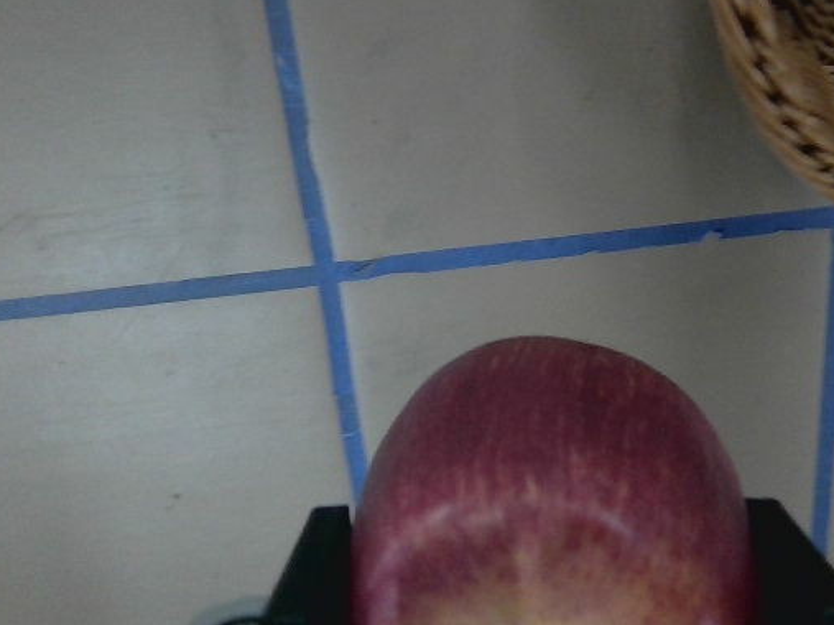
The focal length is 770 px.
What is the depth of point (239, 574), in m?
0.40
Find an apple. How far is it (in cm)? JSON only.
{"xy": [553, 504], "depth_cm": 11.3}
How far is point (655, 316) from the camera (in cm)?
36.0
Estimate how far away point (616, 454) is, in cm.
11.9
